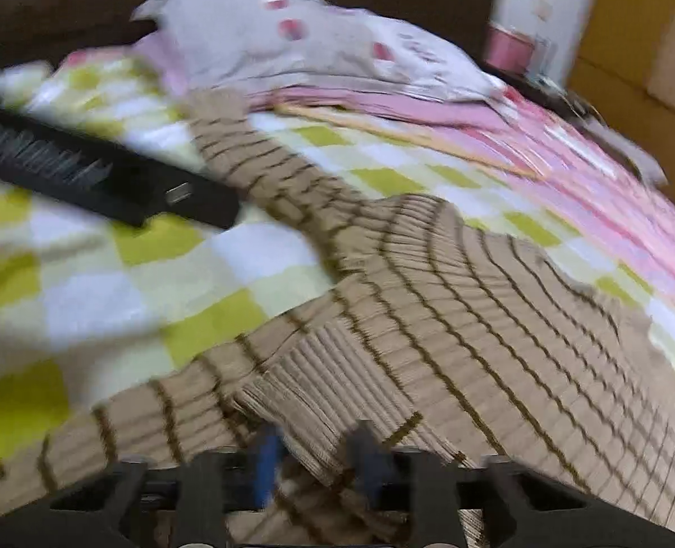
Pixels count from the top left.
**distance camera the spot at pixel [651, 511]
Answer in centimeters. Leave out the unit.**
15.8

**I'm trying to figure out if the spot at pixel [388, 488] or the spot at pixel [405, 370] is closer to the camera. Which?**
spot at pixel [388, 488]

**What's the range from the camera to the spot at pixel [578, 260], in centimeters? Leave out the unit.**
38.9

